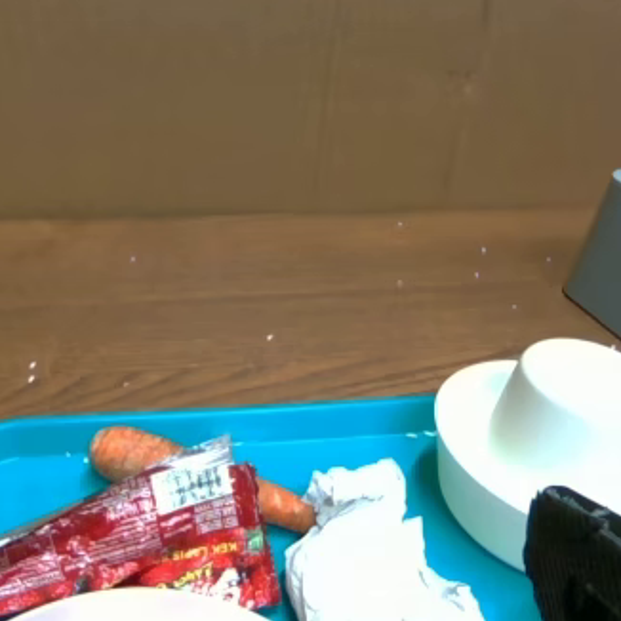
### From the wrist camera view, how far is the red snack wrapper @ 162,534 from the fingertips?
approximately 18.5 cm

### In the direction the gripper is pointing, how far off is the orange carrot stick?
approximately 16.7 cm

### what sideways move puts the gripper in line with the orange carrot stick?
left: 5.1 cm

